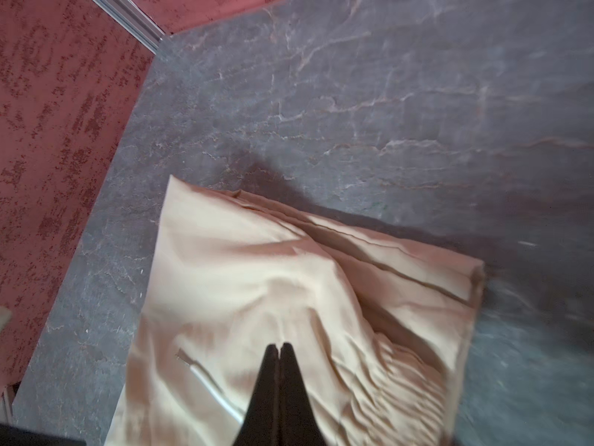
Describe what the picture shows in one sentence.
A pale, cream-coloured piece of folded cloth with a light cord on it lies on a grey, marble-patterned surface beside a reddish area, with a dark pointed gripper at the bottom edge.
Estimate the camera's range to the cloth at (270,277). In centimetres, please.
17.9 cm.
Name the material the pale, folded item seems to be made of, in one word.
Fabric
